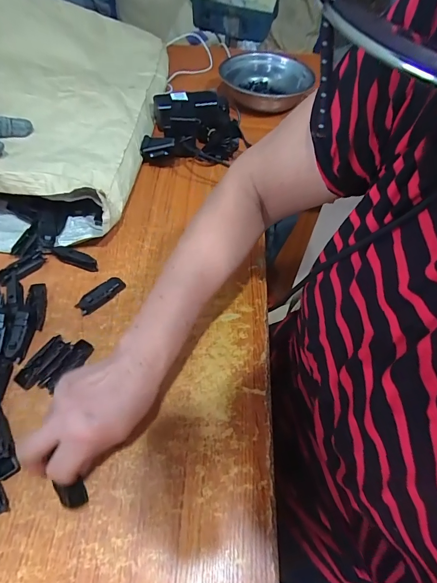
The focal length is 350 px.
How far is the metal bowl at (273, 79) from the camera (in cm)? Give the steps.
Edges: (221, 81), (315, 81)
Actual size ≈ 21.2 cm
Apparent size = 315 - 221 = 94 px
Depth = focal length × actual size / apparent size = 350 × 21.2 / 94 = 78.9 cm
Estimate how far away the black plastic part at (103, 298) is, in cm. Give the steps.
Edges: (79, 309), (122, 280)
Actual size ≈ 6.9 cm
Apparent size = √((122 - 79)² + (309 - 280)²) = 52 px
Depth = focal length × actual size / apparent size = 350 × 6.9 / 52 = 46.4 cm
